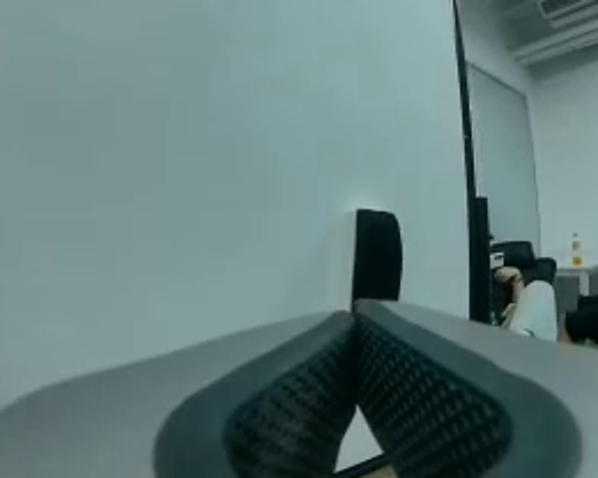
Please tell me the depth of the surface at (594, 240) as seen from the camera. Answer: Somewhere near 244.9 cm.
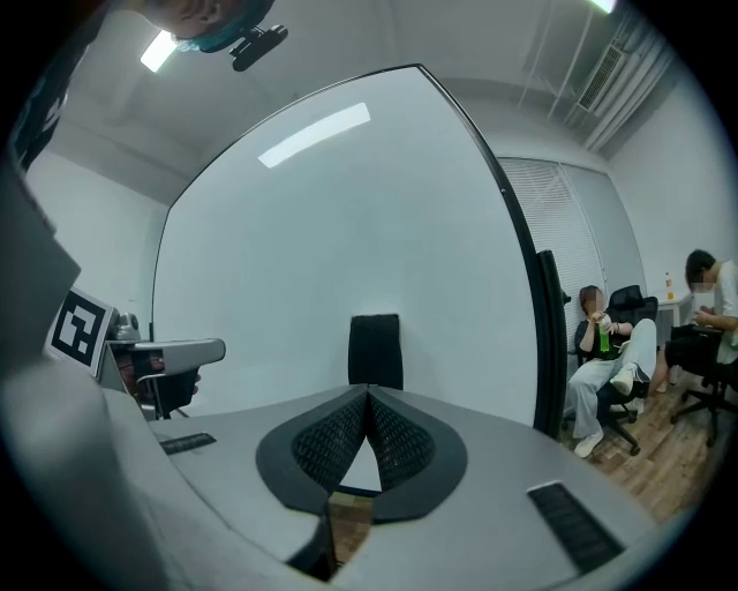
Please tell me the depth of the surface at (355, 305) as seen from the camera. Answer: Somewhere near 20.9 cm.
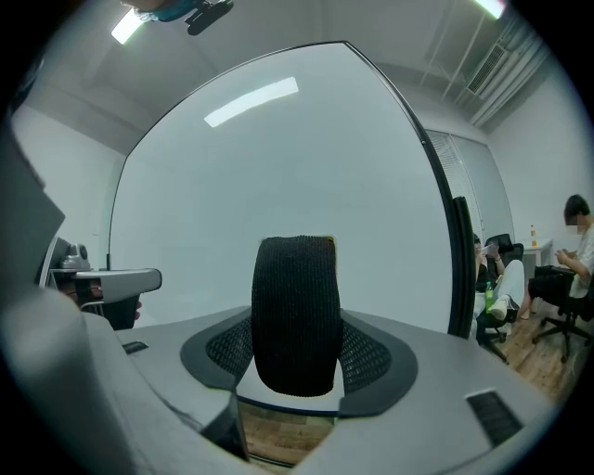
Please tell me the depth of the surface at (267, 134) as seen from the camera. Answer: Somewhere near 99.6 cm.
